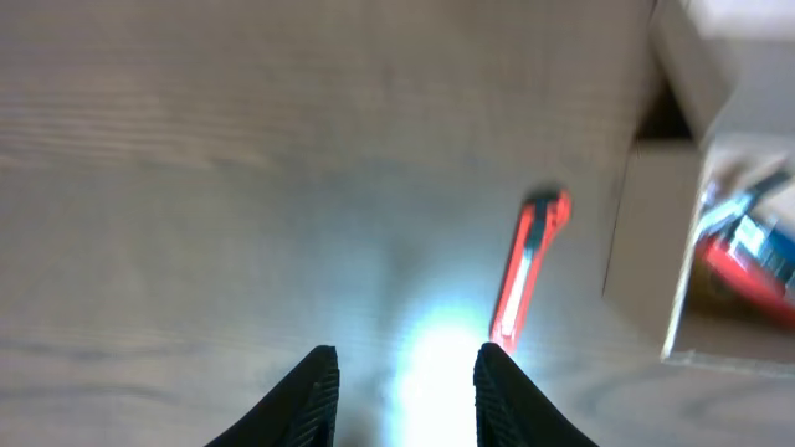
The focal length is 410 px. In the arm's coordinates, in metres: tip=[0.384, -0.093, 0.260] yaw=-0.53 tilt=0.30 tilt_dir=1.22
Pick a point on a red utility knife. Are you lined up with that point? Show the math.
Red utility knife: pixel (544, 212)
Where the gripper would land: (415, 214)
Error right in the image ≈ 0.110 m
Error up in the image ≈ 0.006 m
Image right, in the arm's axes = (cos(yaw), sin(yaw)) = (cos(-0.53), sin(-0.53)) = (0.863, -0.506)
Image up, in the arm's axes = (-sin(yaw), cos(yaw)) = (0.506, 0.863)
Move = error right × image right + error up × image up = 0.110 × (0.863, -0.506) + 0.006 × (0.506, 0.863) = (0.098, -0.050) m
New position = tip + move = (0.384, -0.093) + (0.098, -0.050) = (0.482, -0.143) m
Distance to move = √(0.098² + (-0.050)²) = 0.110 m
Lined up (within 0.02 m)? 0.110 ≥ 0.02, so no
